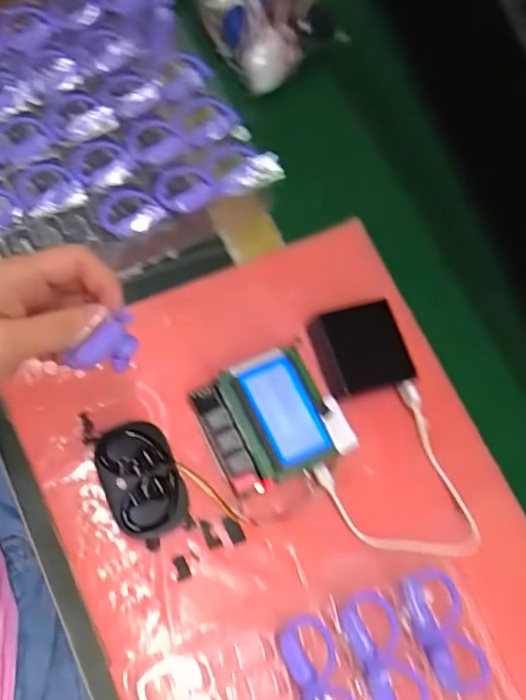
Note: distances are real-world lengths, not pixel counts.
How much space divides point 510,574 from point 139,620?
28.4cm

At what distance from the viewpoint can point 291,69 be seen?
1.886 ft

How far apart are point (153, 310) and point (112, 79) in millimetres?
191

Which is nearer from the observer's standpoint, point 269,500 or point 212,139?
point 269,500

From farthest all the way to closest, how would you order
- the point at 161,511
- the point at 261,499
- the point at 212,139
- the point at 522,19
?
the point at 522,19 → the point at 212,139 → the point at 261,499 → the point at 161,511

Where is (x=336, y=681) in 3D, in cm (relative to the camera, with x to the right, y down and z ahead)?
(4.9, 23.2, 38.4)

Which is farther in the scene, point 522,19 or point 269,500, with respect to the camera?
point 522,19

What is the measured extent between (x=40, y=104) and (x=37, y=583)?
1.434 feet

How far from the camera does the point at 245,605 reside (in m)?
0.41

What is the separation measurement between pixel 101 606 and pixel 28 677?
188mm

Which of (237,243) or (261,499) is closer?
(261,499)

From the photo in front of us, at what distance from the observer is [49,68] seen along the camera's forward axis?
0.46 m

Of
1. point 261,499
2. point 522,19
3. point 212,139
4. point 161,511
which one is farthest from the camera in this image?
point 522,19

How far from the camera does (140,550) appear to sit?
15.83 inches

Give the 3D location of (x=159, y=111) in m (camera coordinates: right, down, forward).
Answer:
(-0.090, -0.192, 0.479)

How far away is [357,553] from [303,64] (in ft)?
1.45

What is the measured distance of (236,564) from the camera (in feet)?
1.37

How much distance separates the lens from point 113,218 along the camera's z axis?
448 mm

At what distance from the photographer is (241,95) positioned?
59.2 cm

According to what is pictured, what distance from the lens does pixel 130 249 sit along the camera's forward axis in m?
0.45

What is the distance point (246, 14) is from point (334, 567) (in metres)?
0.48

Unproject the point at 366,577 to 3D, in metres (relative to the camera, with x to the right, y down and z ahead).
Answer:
(0.074, 0.174, 0.432)

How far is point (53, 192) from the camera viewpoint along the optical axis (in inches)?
17.02
